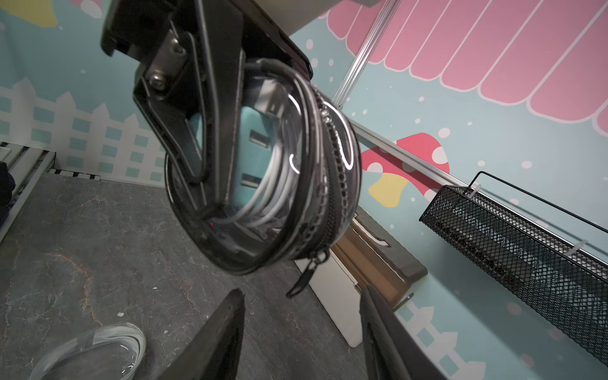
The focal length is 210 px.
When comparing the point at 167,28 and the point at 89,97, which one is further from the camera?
the point at 89,97

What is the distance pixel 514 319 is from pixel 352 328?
0.33 m

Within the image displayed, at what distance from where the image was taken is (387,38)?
76.9 cm

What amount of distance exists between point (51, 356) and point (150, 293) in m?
0.12

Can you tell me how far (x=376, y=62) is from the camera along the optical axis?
2.577 feet

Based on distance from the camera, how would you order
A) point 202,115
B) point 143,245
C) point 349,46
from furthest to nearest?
point 349,46, point 143,245, point 202,115

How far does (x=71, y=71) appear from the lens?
0.47m

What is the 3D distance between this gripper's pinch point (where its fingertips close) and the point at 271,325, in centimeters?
42.3

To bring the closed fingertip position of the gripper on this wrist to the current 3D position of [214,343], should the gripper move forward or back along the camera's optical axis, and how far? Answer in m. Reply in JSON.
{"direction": "back", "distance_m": 0.029}

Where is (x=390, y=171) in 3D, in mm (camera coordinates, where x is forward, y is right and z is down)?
(676, 293, -39)

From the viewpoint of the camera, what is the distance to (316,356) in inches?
17.46

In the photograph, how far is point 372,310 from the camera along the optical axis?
7.9cm

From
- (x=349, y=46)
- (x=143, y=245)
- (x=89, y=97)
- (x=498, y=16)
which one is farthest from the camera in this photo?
(x=349, y=46)

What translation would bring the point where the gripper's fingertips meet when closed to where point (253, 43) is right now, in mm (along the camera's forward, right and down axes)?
(10, -23, -116)

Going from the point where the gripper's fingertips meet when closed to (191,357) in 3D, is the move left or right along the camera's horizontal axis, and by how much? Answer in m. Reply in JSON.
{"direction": "left", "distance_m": 0.031}

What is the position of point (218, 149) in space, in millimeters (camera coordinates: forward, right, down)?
(78, -29, -12)

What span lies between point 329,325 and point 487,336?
0.34 meters

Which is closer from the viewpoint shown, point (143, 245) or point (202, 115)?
point (202, 115)

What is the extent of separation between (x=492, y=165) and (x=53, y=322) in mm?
848

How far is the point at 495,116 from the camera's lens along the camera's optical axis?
0.51 m

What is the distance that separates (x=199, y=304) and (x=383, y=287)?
14.96 inches

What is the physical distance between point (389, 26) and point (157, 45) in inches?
35.97

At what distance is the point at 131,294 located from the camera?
1.188ft

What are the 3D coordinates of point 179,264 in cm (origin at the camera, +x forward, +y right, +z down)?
(45.2, -25.5, 15.9)

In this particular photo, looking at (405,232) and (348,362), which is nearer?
(348,362)

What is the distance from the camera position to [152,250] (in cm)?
44.6

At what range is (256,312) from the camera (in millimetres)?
453
